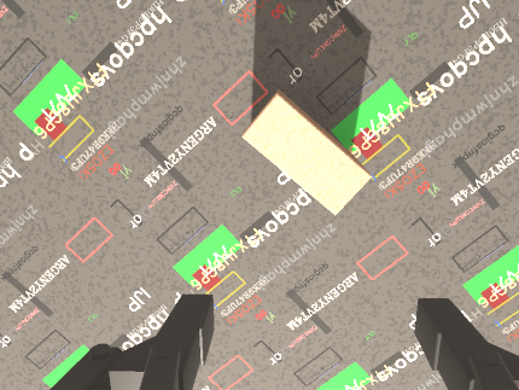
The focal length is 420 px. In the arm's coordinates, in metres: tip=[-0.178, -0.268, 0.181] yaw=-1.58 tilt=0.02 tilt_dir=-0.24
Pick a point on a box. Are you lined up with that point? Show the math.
Box: pixel (307, 152)
Going straight down, the gripper lands at: (296, 178)
Offset right in the picture: about 0.003 m
Offset up in the picture: about 0.031 m
Picture right, in the arm's axes = (cos(yaw), sin(yaw)) = (cos(-1.58), sin(-1.58)) = (-0.009, -1.000)
Picture up, in the arm's axes = (-sin(yaw), cos(yaw)) = (1.000, -0.009)
Move = offset right * picture right + offset up * picture up = 0.003 * (-0.009, -1.000) + 0.031 * (1.000, -0.009) = (0.031, -0.003) m
Target = tip + move = (-0.178, -0.268) + (0.031, -0.003) = (-0.147, -0.271) m
Distance to move = sqrt(0.031^2 + (-0.003)^2) = 0.031 m
Lined up (within 0.02 m)? 0.031 >= 0.02, so no
